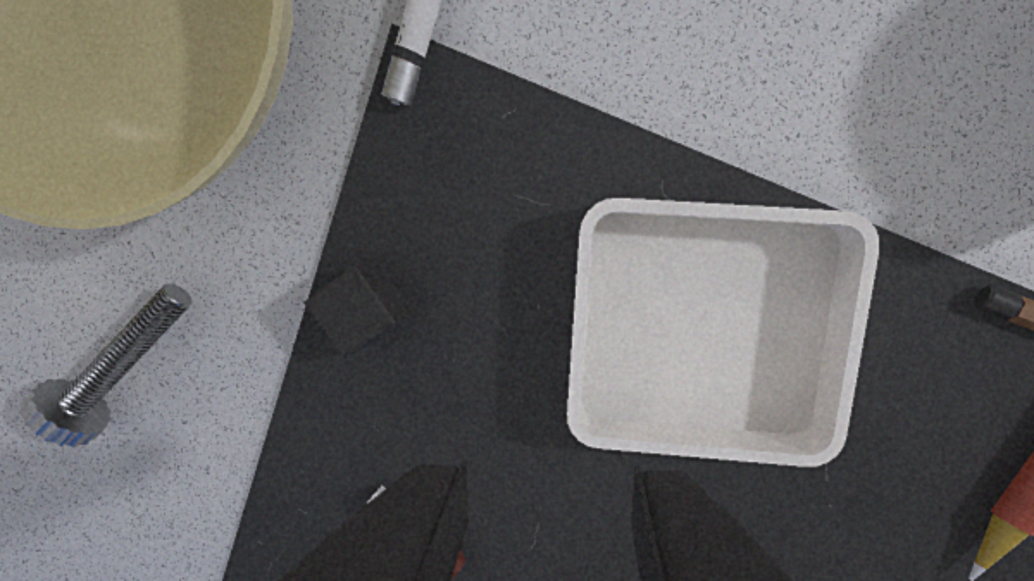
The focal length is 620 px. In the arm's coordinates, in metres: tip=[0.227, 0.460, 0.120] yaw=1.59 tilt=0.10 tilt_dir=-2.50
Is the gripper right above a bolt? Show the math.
Bolt: at (78, 402)
Going straight down, the gripper lands at: (581, 349)
Error right in the picture ≈ -0.200 m
Error up in the picture ≈ -0.029 m
Picture right, in the arm's axes = (cos(yaw), sin(yaw)) = (cos(1.59), sin(1.59)) = (-0.019, 1.000)
Picture up, in the arm's axes = (-sin(yaw), cos(yaw)) = (-1.000, -0.019)
Move = error right * picture right + error up * picture up = -0.200 * (-0.019, 1.000) + (-0.029) * (-1.000, -0.019) = (0.033, -0.199) m
New position = tip + move = (0.227, 0.460) + (0.033, -0.199) = (0.260, 0.261) m
Length of the move = sqrt(0.033^2 + (-0.199)^2) = 0.202 m
Lined up (within 0.02 m)? 0.202 >= 0.02, so no
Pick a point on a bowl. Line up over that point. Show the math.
Bowl: at (133, 76)
Going straight down, the gripper lands at: (581, 349)
Error right in the picture ≈ -0.170 m
Error up in the picture ≈ 0.093 m
Picture right, in the arm's axes = (cos(yaw), sin(yaw)) = (cos(1.59), sin(1.59)) = (-0.019, 1.000)
Picture up, in the arm's axes = (-sin(yaw), cos(yaw)) = (-1.000, -0.019)
Move = error right * picture right + error up * picture up = -0.170 * (-0.019, 1.000) + 0.093 * (-1.000, -0.019) = (-0.090, -0.172) m
New position = tip + move = (0.227, 0.460) + (-0.090, -0.172) = (0.137, 0.288) m
Length of the move = sqrt((-0.090)^2 + (-0.172)^2) = 0.194 m
Already lined up (within 0.02 m)? 0.194 >= 0.02, so no
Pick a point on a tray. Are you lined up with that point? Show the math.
Tray: at (719, 330)
Going straight down, the gripper lands at: (581, 349)
Error right in the picture ≈ 0.049 m
Error up in the picture ≈ 0.004 m
Picture right, in the arm's axes = (cos(yaw), sin(yaw)) = (cos(1.59), sin(1.59)) = (-0.019, 1.000)
Picture up, in the arm's axes = (-sin(yaw), cos(yaw)) = (-1.000, -0.019)
Move = error right * picture right + error up * picture up = 0.049 * (-0.019, 1.000) + 0.004 * (-1.000, -0.019) = (-0.005, 0.049) m
New position = tip + move = (0.227, 0.460) + (-0.005, 0.049) = (0.222, 0.509) m
Length of the move = sqrt((-0.005)^2 + 0.049^2) = 0.049 m
Lined up (within 0.02 m)? 0.049 >= 0.02, so no
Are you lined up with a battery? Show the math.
Battery: at (414, 33)
Going straight down, the gripper lands at: (581, 349)
Error right in the picture ≈ -0.060 m
Error up in the picture ≈ 0.103 m
Picture right, in the arm's axes = (cos(yaw), sin(yaw)) = (cos(1.59), sin(1.59)) = (-0.019, 1.000)
Picture up, in the arm's axes = (-sin(yaw), cos(yaw)) = (-1.000, -0.019)
Move = error right * picture right + error up * picture up = -0.060 * (-0.019, 1.000) + 0.103 * (-1.000, -0.019) = (-0.102, -0.062) m
New position = tip + move = (0.227, 0.460) + (-0.102, -0.062) = (0.125, 0.398) m
Length of the move = sqrt((-0.102)^2 + (-0.062)^2) = 0.119 m
Lined up (within 0.02 m)? 0.119 >= 0.02, so no
